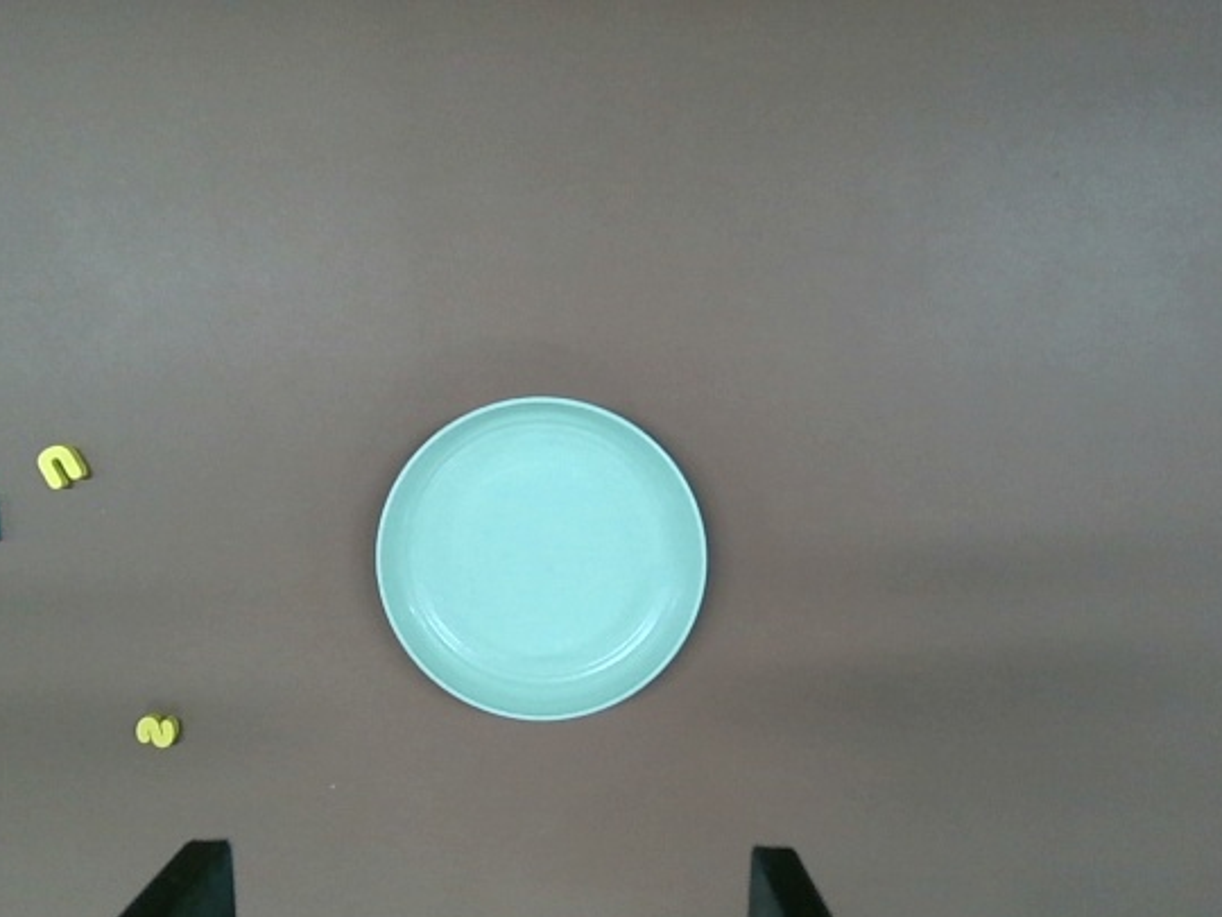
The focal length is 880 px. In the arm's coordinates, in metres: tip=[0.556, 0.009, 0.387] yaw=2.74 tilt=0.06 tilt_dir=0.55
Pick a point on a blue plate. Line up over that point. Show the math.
Blue plate: at (539, 542)
Going straight down, the gripper lands at: (555, 542)
Error right in the image ≈ -0.009 m
Error up in the image ≈ 0.001 m
Image right, in the arm's axes = (cos(yaw), sin(yaw)) = (cos(2.74), sin(2.74)) = (-0.920, 0.391)
Image up, in the arm's axes = (-sin(yaw), cos(yaw)) = (-0.391, -0.920)
Move = error right · image right + error up · image up = -0.009 · (-0.920, 0.391) + 0.001 · (-0.391, -0.920) = (0.008, -0.004) m
New position = tip + move = (0.556, 0.009) + (0.008, -0.004) = (0.564, 0.005) m
Distance to move = √(0.008² + (-0.004)²) = 0.009 m
Lined up before moving (within 0.02 m)? 0.009 < 0.02, so yes
